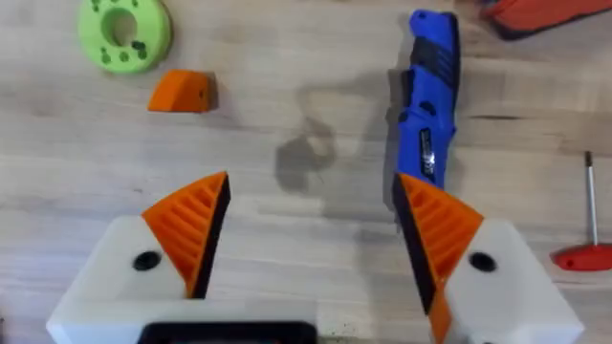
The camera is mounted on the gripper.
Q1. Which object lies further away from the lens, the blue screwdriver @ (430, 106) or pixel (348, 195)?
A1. pixel (348, 195)

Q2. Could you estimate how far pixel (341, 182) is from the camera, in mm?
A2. 376 mm

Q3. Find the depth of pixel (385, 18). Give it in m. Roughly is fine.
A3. 0.35 m

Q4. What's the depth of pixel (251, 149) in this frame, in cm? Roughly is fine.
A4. 38 cm

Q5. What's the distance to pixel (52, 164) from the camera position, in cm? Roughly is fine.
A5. 39 cm

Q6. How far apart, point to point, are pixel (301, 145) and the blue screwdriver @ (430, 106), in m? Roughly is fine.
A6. 0.13 m

